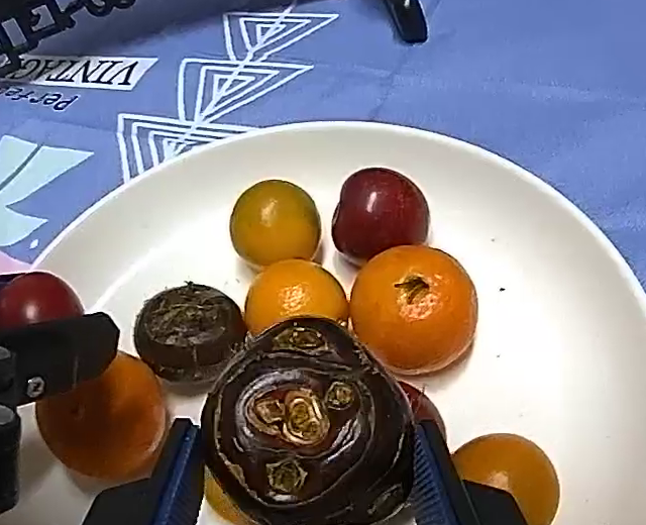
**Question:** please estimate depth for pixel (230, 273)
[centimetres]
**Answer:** That's 26.0 centimetres.

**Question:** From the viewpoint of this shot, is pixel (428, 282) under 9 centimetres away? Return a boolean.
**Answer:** false

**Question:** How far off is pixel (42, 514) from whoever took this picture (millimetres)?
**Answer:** Pixel (42, 514) sits about 201 millimetres away.

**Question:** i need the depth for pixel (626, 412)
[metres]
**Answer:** The camera is 0.178 metres from pixel (626, 412).

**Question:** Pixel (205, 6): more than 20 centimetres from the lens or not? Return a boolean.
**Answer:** true

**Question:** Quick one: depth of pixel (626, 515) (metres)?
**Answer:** Maybe 0.157 metres.

